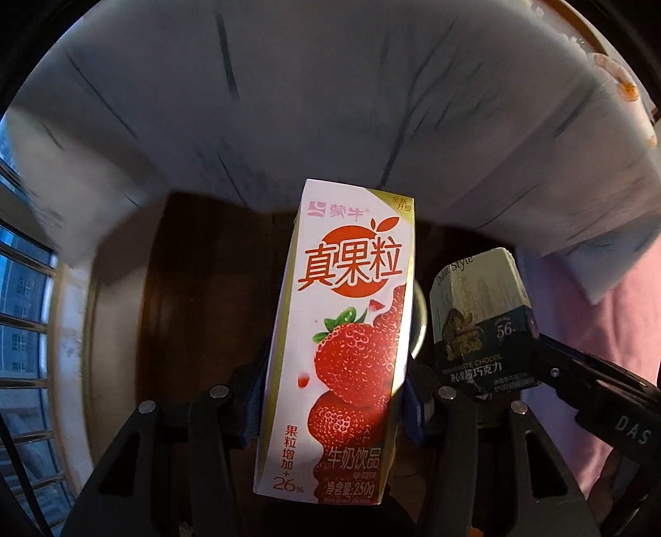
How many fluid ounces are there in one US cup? 8 fluid ounces
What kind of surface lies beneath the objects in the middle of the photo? They are over a dark brown surface that looks like wood.
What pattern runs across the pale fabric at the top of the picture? Thin dark streaks, like branches
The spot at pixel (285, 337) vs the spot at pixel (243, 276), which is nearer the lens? spot at pixel (285, 337)
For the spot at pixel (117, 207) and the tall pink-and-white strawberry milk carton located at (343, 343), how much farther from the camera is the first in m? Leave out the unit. 0.076
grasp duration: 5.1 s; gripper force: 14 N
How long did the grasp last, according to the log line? 5.1 s
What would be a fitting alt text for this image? A strawberry milk drink carton stands upright between black gripper parts, with a small dark chocolate box to its right.
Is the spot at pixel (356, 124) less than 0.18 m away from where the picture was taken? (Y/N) Y.
